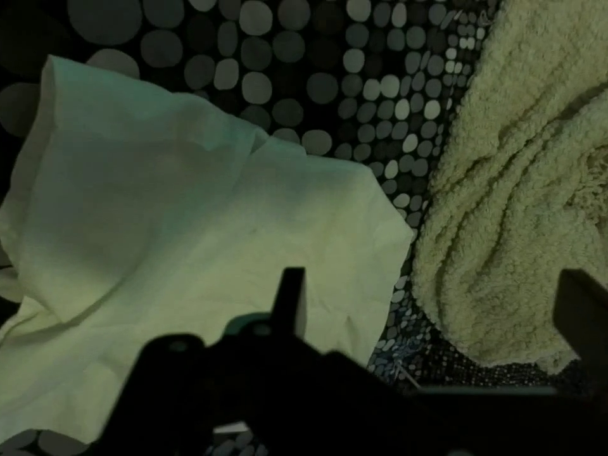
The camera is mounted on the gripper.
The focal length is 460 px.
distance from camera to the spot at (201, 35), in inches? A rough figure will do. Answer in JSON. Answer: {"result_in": 14}
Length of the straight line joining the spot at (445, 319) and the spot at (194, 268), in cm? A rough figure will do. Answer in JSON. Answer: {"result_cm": 38}
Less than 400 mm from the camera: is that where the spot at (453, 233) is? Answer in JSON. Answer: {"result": false}
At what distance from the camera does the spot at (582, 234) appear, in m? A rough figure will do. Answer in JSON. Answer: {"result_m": 0.57}
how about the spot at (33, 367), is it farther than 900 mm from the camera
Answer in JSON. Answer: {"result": false}
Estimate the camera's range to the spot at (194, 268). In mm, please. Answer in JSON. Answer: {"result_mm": 427}
